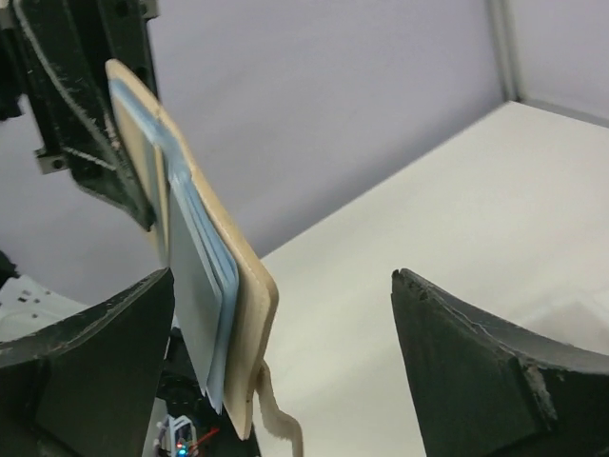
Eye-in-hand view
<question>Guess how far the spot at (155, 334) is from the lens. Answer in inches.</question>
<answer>Around 4.9 in.</answer>
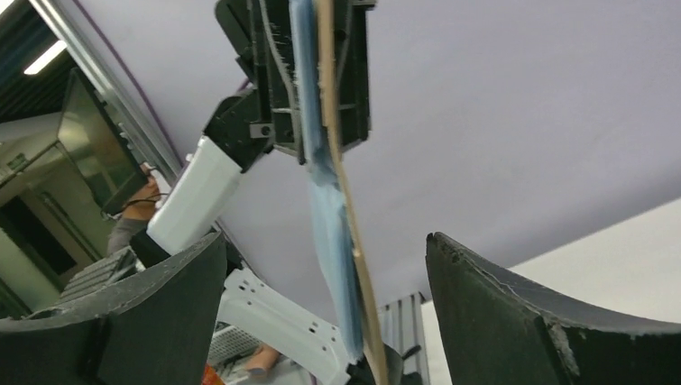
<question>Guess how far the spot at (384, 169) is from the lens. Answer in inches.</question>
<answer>Around 28.9 in.</answer>
